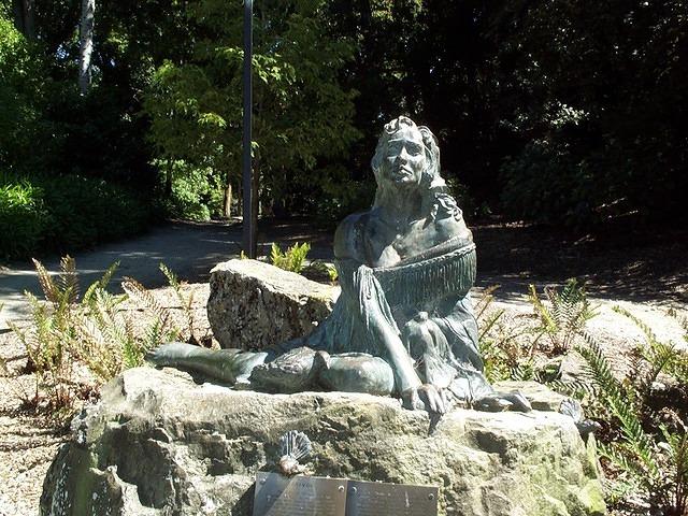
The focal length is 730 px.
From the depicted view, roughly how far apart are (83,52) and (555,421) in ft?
64.1

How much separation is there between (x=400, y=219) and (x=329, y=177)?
8.62 metres

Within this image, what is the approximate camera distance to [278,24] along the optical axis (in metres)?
11.9

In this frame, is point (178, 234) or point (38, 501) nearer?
point (38, 501)

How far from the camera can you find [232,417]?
10.3 ft

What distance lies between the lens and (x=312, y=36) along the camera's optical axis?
1118cm

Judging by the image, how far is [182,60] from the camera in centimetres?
2095

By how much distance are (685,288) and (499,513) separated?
899 centimetres

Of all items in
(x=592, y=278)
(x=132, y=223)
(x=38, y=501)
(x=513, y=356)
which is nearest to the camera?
(x=38, y=501)

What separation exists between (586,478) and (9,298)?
8863 millimetres

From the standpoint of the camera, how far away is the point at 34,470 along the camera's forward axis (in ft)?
15.9

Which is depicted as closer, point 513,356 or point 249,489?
point 249,489

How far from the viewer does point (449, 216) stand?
3.83 metres

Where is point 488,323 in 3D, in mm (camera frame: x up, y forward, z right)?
(-568, 6398, 1264)

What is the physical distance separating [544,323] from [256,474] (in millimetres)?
4710

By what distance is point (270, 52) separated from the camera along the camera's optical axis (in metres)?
11.1

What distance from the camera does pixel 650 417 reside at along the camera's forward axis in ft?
17.6

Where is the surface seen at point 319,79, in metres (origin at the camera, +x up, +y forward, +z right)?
(2.86, 11.68, -0.39)

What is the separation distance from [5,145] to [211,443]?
16125 millimetres

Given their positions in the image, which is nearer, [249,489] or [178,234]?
[249,489]

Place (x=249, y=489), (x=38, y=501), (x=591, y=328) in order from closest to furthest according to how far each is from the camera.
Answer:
(x=249, y=489) < (x=38, y=501) < (x=591, y=328)

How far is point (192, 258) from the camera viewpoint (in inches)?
581

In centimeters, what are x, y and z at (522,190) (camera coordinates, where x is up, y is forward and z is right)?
(138, 1506, 368)
